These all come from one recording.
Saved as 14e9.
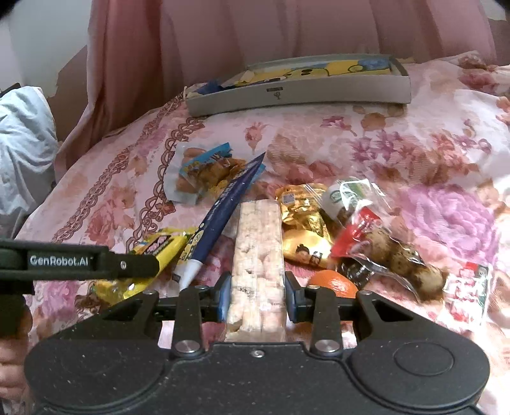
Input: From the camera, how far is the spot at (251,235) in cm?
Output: 15.1 centimetres.
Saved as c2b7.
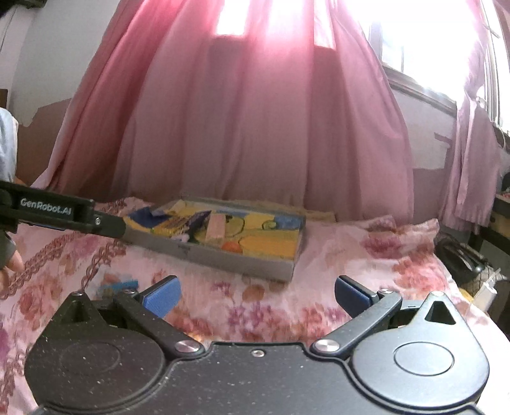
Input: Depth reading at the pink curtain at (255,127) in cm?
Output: 62.6 centimetres.
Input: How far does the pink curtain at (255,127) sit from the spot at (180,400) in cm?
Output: 65.7 centimetres.
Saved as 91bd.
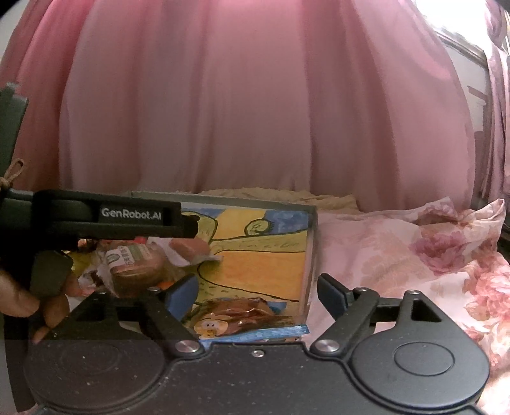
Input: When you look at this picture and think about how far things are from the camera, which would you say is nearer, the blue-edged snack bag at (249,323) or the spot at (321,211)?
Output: The blue-edged snack bag at (249,323).
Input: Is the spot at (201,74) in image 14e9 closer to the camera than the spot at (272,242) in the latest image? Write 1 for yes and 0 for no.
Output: 0
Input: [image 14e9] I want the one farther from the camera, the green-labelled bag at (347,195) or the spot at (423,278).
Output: The green-labelled bag at (347,195).
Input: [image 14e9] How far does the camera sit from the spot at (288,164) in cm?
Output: 27.2 centimetres.
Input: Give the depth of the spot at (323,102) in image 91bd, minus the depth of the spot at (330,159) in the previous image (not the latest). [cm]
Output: -26.0 centimetres.
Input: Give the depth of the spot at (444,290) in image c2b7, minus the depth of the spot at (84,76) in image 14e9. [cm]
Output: -31.1 centimetres.
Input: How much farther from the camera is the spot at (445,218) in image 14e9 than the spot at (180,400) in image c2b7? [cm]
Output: 15.1 centimetres.
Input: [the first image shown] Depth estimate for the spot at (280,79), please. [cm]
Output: 43.4 centimetres.
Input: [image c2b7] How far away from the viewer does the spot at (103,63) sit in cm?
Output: 40.9 centimetres.
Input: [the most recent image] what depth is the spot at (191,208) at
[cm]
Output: 39.3 centimetres.
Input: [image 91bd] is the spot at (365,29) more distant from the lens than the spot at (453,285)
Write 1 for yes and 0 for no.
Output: 1
